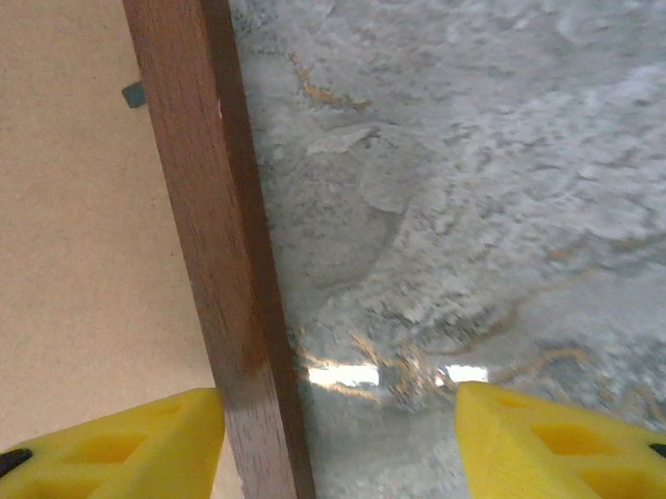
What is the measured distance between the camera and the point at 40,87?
0.10 metres

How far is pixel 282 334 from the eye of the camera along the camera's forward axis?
10.3cm

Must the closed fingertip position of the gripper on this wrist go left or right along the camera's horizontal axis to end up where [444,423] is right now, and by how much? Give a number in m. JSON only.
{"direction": "right", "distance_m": 0.029}

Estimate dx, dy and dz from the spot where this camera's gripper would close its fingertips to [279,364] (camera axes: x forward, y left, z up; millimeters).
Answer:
(8, 15, 7)

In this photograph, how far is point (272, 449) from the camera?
0.10 meters

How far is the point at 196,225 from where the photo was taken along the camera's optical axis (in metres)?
0.09

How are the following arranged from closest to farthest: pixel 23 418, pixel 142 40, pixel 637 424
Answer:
pixel 142 40, pixel 637 424, pixel 23 418

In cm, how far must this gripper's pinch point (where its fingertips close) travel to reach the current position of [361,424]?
2.5

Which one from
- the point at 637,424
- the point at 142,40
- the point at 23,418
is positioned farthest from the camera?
the point at 23,418

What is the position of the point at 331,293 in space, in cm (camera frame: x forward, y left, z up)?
(10.3, 0.1, -1.1)

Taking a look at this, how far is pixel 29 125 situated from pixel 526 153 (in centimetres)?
11.8

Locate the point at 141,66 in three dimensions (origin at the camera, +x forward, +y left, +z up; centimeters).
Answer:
(8.4, 4.0, 3.8)

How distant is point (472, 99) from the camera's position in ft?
0.28

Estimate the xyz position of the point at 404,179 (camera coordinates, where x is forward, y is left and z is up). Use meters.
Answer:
(0.092, -0.016, 0.016)

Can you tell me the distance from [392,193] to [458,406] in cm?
5.1

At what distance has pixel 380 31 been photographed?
84 mm

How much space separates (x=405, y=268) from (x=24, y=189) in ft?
0.33

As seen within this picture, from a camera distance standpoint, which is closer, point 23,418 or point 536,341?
point 536,341

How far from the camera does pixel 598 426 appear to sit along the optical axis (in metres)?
0.07

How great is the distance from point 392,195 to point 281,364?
0.164 feet

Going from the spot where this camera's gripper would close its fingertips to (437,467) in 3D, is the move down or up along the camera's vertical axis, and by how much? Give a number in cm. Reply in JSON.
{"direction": "down", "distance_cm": 2.7}

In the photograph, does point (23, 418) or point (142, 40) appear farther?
point (23, 418)

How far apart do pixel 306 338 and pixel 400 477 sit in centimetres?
5.2

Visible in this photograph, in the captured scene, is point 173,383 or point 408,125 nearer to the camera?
point 408,125

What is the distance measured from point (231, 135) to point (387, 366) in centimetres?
6.9

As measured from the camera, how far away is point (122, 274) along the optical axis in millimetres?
109

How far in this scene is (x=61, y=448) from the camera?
0.07m
